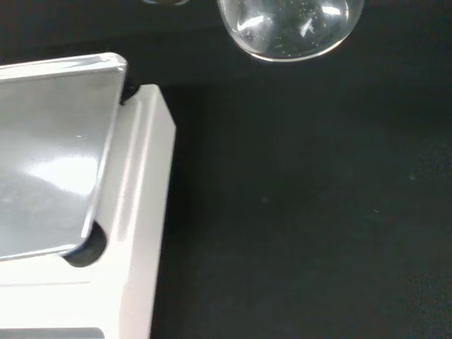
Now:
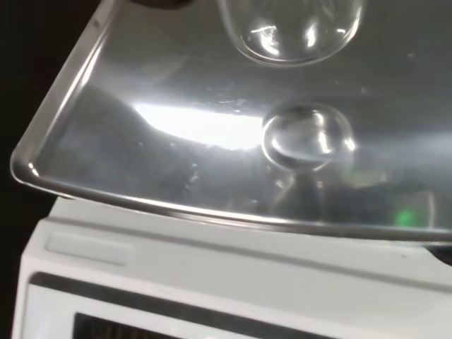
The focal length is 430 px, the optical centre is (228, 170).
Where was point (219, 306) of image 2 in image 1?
out of view
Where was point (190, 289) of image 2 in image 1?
out of view
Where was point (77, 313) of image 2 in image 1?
out of view
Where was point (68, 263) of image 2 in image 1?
out of view
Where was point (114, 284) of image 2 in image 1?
out of view
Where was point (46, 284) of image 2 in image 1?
out of view
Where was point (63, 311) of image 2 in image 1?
out of view
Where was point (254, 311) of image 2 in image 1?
out of view
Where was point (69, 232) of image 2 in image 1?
out of view
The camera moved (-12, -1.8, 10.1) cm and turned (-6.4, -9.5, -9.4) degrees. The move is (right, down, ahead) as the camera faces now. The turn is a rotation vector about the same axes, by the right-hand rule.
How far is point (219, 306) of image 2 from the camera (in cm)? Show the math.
Same point in image 1: out of view, so can't triangulate
Depth by eye ≈ 16.0 cm
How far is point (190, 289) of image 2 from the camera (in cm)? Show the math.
Same point in image 1: out of view, so can't triangulate
Depth by eye ≈ 16.4 cm
